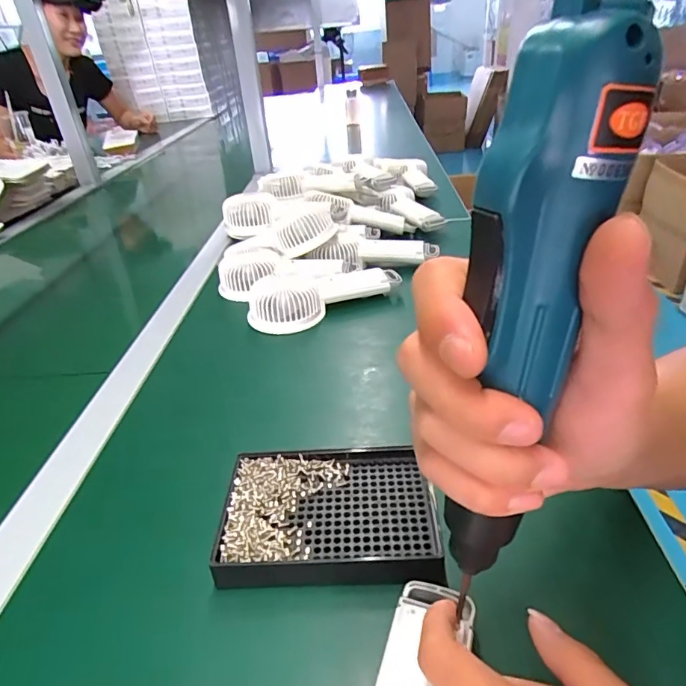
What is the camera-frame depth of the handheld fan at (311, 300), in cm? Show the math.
Edge pixels: (249, 297), (399, 285)
True span across the line of sight ≈ 18.0 cm
Span in pixels = √((399 - 249)² + (297 - 285)²) = 150 px
Focal length ≈ 480 px
Distance from the camera = focal length · true span / span in pixels = 480 · 18.0 / 150 = 57.6 cm
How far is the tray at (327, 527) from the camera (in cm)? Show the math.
Edge pixels: (211, 552), (443, 547)
True span across the line of sight ≈ 15.3 cm
Span in pixels = √((443 - 211)² + (552 - 547)²) = 232 px
Distance from the camera = focal length · true span / span in pixels = 480 · 15.3 / 232 = 31.7 cm
